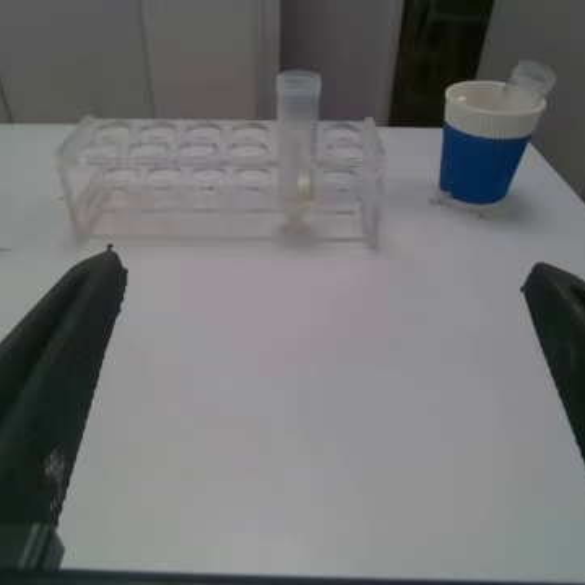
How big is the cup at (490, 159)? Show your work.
Real size ≈ 10.6 cm
Edges: (487, 206), (496, 81)
Size in pixels = sqrt((496 - 487)^2 + (206 - 81)^2) = 125 px
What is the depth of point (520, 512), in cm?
24.7
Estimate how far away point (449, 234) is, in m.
0.43
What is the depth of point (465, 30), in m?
2.57
